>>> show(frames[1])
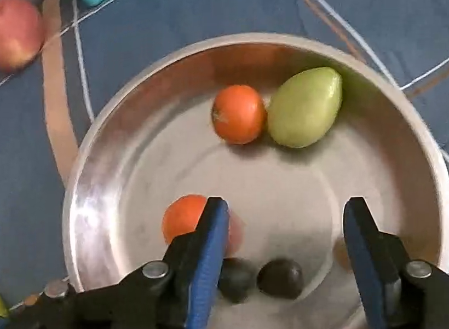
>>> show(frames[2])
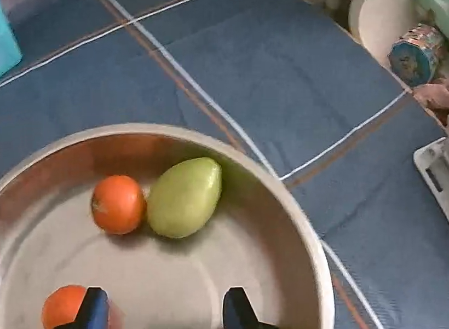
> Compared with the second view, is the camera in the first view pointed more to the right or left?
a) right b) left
b) left
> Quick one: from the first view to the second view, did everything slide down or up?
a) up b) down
b) down
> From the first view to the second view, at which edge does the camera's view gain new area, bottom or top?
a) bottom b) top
b) top
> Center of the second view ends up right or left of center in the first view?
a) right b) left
a) right
